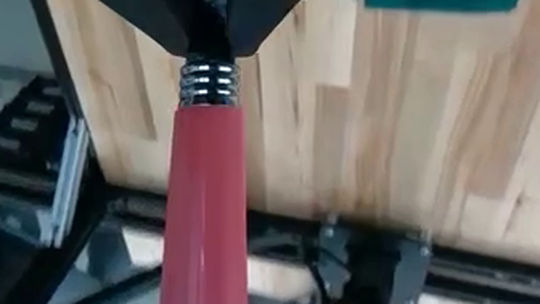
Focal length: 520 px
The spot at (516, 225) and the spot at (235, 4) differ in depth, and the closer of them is the spot at (235, 4).
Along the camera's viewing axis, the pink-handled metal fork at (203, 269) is 3.3 inches out.
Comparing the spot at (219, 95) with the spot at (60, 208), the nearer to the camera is the spot at (219, 95).
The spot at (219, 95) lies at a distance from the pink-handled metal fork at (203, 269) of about 1.2 inches.
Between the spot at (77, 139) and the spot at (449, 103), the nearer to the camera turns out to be the spot at (449, 103).
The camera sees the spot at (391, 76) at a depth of 18.9 inches.
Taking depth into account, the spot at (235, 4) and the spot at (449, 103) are 17.3 inches apart.
